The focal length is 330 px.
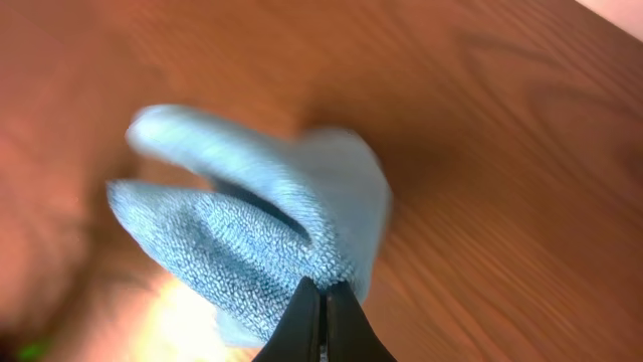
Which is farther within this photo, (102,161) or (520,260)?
(102,161)

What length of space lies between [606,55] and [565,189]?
0.469ft

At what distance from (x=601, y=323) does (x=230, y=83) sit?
0.447 meters

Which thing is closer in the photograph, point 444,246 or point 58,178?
point 444,246

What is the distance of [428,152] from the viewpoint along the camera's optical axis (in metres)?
0.340

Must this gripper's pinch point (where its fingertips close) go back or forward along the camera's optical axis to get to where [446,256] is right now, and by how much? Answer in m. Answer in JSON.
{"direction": "forward", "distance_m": 0.231}

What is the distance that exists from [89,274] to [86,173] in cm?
12.0

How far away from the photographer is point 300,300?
0.076 meters

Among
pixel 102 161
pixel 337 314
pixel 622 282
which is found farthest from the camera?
pixel 102 161

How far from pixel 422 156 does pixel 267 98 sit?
7.20 inches

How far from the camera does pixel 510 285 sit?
0.314 m

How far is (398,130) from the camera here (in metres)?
0.347

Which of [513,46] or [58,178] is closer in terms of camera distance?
[513,46]

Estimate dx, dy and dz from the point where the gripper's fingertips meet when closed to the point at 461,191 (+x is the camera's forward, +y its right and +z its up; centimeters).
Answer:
(23.6, 14.6, 2.3)

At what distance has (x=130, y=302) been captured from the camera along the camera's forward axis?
14.51 inches

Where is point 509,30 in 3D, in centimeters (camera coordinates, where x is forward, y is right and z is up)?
(34.2, 20.3, 15.8)

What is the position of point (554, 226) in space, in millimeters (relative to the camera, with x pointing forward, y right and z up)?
(315, 229, -46)

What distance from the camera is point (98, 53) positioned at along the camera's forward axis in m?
0.413

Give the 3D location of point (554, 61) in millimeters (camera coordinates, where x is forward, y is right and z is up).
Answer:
(332, 242, 121)

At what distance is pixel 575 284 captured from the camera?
0.306 m

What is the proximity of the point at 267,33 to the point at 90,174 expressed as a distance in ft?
0.899

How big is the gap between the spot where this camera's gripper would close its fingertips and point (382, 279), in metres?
0.255

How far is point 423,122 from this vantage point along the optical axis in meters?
0.344

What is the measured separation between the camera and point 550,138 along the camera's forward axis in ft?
1.063

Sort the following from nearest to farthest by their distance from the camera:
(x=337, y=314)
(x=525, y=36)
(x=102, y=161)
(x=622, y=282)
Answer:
(x=337, y=314) < (x=622, y=282) < (x=525, y=36) < (x=102, y=161)

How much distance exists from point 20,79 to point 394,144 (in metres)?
0.489

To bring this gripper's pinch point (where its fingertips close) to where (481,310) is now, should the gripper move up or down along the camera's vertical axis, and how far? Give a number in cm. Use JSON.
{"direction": "down", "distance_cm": 9.2}
